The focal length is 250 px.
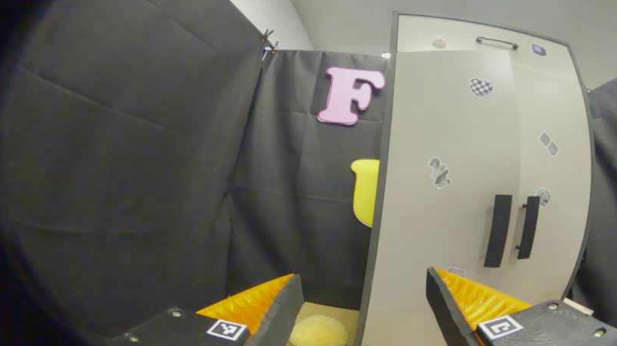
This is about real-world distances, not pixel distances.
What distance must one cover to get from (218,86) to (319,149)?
21.74 inches

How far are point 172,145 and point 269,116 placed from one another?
19.86 inches

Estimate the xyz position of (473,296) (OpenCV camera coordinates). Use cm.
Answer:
(8.1, 7.9, 9.2)

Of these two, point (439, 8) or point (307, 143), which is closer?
point (307, 143)

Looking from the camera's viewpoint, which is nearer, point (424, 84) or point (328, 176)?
point (424, 84)

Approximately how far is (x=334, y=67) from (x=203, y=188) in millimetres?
906

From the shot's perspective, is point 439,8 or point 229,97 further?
point 439,8

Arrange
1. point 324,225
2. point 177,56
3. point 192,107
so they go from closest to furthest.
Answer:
1. point 177,56
2. point 192,107
3. point 324,225

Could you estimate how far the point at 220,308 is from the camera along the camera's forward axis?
0.341ft

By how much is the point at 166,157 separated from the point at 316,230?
25.95 inches

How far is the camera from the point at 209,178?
943mm

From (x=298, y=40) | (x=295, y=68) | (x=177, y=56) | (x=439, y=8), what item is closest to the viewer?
(x=177, y=56)

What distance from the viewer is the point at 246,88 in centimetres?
112.1

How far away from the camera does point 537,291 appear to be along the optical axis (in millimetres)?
311

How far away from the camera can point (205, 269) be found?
34.35 inches

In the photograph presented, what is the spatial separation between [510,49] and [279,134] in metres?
0.970

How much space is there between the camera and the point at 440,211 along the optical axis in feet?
1.378

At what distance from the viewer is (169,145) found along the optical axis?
29.69 inches

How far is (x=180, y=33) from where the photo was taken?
678 mm

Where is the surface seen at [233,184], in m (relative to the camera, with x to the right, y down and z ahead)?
(-0.339, 0.063, 1.058)

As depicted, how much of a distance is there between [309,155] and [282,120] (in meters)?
0.235

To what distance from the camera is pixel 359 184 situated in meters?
0.989

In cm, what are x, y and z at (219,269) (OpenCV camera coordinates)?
(-40.6, 47.2, 94.1)
